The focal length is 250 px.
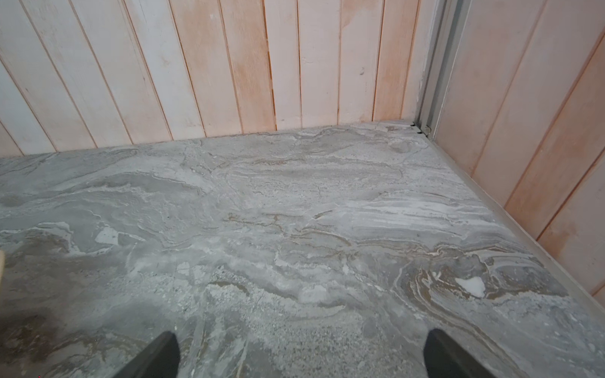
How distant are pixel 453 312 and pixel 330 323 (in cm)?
9.3

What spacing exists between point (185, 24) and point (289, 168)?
0.886 ft

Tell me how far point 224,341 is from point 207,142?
0.324 m

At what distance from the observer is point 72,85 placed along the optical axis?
43.1 cm

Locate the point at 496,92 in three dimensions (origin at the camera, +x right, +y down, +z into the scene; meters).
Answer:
(0.257, -0.119, 0.345)

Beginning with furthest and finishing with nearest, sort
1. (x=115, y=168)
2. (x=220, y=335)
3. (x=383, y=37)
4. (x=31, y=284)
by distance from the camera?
(x=383, y=37) > (x=115, y=168) > (x=31, y=284) > (x=220, y=335)

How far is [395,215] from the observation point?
0.895 ft

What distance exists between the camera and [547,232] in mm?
285

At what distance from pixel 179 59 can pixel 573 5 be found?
493 millimetres

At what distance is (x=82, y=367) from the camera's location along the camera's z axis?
172 mm

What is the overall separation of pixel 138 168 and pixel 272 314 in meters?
0.311

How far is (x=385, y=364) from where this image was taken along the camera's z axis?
0.165 metres

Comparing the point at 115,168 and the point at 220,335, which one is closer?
the point at 220,335

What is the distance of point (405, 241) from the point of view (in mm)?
244

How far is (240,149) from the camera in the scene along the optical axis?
1.332ft

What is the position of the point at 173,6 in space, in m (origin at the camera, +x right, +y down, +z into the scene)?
(-0.193, -0.255, 0.388)

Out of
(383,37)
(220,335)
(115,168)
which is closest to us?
(220,335)

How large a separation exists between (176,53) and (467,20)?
449 millimetres

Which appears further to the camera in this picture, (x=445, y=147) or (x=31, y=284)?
(x=445, y=147)

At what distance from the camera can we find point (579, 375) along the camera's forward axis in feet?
0.512

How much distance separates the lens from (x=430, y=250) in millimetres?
235

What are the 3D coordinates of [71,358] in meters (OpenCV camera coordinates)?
(-0.168, 0.116, 0.177)
